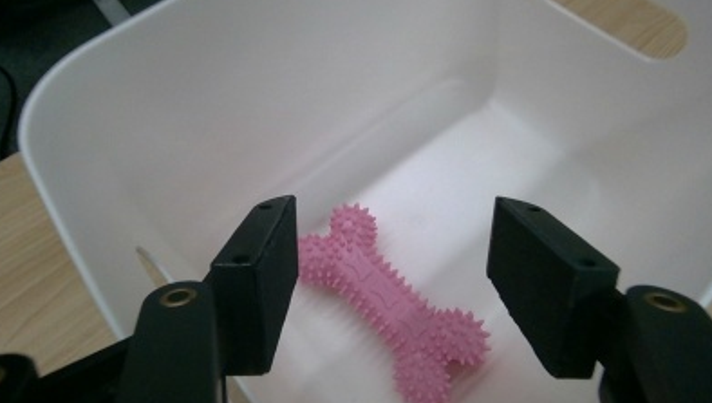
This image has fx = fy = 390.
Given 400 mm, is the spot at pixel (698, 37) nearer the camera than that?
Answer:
yes
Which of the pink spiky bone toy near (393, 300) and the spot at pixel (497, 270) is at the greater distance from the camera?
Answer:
the pink spiky bone toy near (393, 300)
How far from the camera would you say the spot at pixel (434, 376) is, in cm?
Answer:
19.6 cm
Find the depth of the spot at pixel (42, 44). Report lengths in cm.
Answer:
127.4 cm
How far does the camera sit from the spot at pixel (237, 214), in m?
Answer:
0.251 m
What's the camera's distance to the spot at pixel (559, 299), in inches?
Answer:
2.9 in
